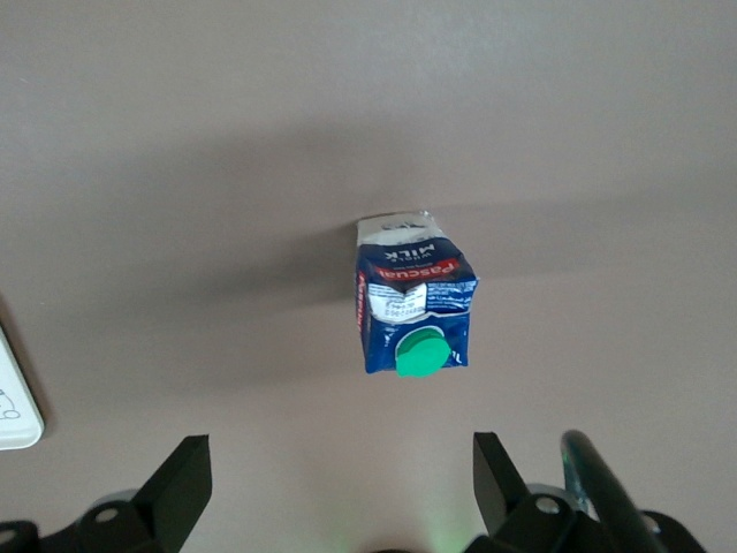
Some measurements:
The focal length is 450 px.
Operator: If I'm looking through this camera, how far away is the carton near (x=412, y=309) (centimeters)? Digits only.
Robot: 25.7
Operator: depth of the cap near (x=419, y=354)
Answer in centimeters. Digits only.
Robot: 26.5
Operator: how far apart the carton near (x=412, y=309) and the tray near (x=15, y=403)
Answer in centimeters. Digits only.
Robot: 53.4
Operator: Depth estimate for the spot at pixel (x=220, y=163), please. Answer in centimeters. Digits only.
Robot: 42.2
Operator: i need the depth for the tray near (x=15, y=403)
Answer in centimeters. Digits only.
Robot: 52.3
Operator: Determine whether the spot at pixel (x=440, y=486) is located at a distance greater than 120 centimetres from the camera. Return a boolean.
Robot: False
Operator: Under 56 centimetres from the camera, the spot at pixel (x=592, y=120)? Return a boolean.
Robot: True
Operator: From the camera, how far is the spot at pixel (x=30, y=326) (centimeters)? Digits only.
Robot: 48.9
